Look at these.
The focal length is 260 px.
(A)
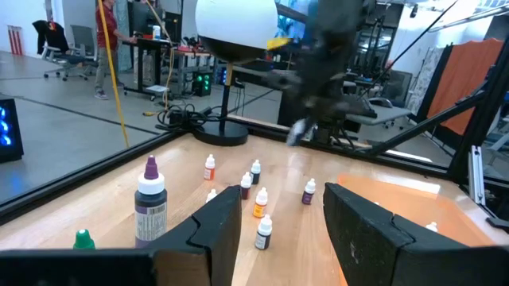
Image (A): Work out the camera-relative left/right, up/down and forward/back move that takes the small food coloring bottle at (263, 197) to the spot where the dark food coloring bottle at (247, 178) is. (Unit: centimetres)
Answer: left by 2.6 cm / up by 2.4 cm / forward by 4.0 cm
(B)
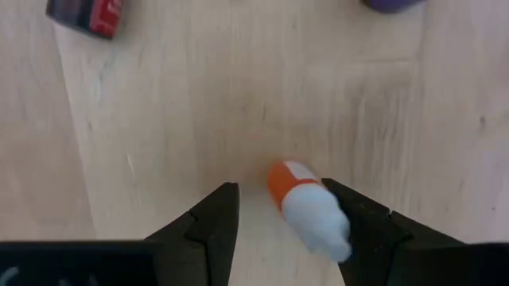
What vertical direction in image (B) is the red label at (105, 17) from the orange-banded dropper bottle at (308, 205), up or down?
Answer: up
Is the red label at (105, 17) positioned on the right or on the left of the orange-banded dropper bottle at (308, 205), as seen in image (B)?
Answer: left
